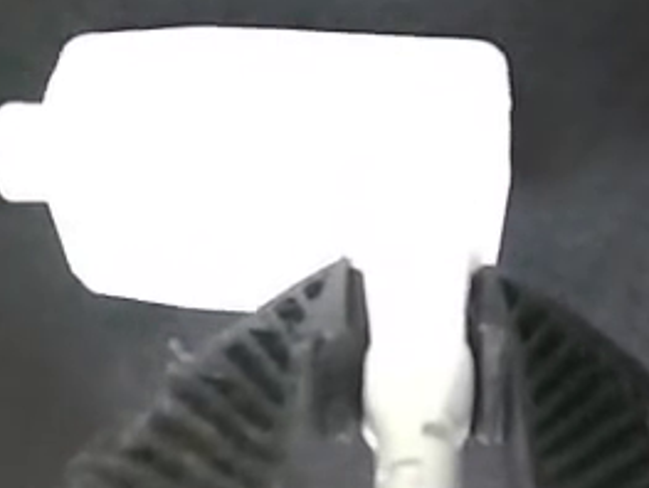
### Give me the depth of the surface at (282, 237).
5.2 inches

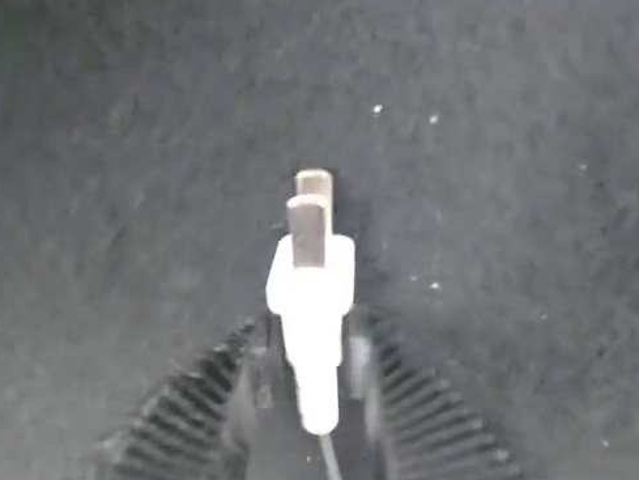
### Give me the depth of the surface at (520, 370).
4.9 inches

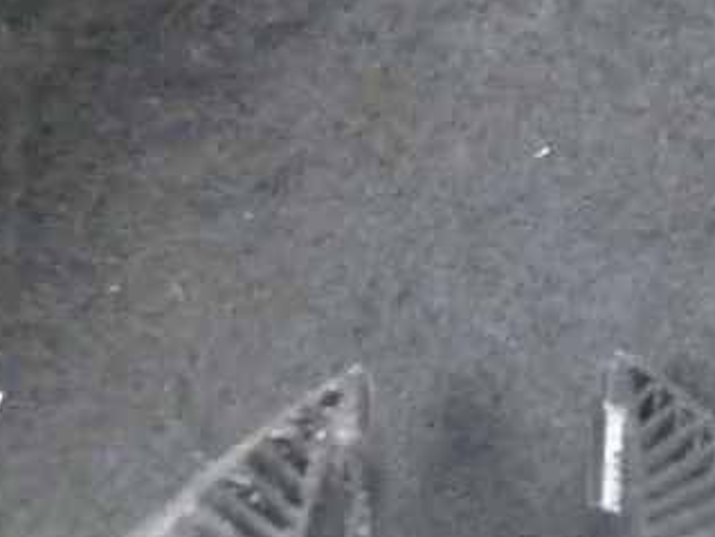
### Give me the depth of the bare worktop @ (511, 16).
5.3 inches

